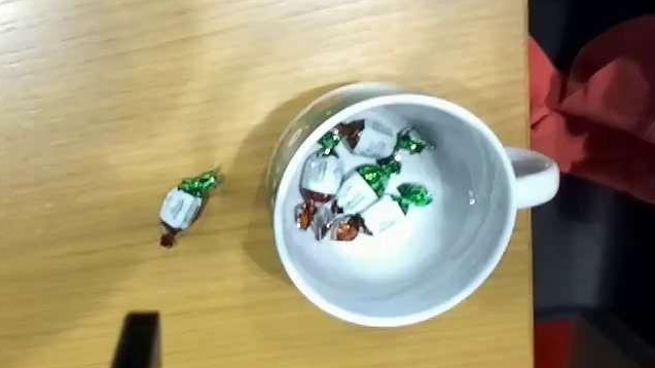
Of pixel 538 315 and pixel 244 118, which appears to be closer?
pixel 244 118

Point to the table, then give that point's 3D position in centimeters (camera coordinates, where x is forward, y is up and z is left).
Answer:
[19, 296], at (43.5, -6.8, 18.7)

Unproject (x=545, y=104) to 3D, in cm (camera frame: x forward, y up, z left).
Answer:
(76.4, 7.4, -20.3)

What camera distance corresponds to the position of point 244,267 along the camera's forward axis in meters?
0.458

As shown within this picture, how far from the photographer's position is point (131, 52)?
1.358 feet

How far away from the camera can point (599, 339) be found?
0.507 feet

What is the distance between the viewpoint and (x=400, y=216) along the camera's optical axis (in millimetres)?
461

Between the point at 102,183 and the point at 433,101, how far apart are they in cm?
19.2

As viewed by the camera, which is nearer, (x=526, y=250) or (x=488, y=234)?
(x=488, y=234)

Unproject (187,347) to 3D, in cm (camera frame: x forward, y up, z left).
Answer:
(46.6, -10.4, 8.8)

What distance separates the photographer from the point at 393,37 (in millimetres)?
439

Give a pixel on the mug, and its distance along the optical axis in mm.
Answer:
[431,281], 435 mm

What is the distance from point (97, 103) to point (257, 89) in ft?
0.297

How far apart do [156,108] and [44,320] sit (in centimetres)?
14.9

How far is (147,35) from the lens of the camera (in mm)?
414

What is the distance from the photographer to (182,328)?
18.17 inches

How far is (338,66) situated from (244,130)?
64 millimetres

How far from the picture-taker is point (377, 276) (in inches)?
18.26

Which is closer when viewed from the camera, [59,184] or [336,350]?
[59,184]
